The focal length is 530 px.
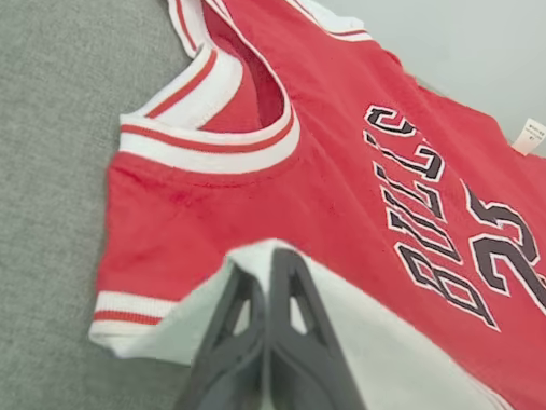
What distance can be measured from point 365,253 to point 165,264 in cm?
10.2

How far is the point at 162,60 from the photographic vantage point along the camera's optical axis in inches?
10.29

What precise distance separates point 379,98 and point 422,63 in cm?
36.3

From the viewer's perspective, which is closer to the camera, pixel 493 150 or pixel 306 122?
pixel 306 122

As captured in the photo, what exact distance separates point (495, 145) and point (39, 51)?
387mm

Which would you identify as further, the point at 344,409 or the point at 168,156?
the point at 168,156

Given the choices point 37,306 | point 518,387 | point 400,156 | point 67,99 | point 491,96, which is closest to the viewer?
point 37,306

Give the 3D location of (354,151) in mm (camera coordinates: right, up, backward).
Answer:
(47, 30, -304)

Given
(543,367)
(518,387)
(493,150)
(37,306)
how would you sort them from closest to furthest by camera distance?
1. (37,306)
2. (518,387)
3. (543,367)
4. (493,150)

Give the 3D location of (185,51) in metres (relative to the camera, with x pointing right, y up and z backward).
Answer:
(-0.045, 0.079, -0.278)

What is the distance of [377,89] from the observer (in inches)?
15.25

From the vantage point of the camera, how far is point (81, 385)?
0.154 m

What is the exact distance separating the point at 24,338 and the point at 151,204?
2.70 inches

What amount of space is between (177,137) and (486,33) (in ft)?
1.937

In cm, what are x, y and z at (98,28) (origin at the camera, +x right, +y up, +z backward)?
(-8.1, 8.2, -24.9)

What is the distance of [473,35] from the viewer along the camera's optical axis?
2.237ft

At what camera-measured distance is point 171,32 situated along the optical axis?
0.923 feet

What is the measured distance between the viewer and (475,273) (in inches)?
12.18

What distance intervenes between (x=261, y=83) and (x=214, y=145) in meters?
0.071

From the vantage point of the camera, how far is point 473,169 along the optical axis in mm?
394

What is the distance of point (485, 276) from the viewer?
0.312m

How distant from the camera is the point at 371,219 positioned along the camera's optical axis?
10.39 inches

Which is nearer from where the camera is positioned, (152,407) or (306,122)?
(152,407)
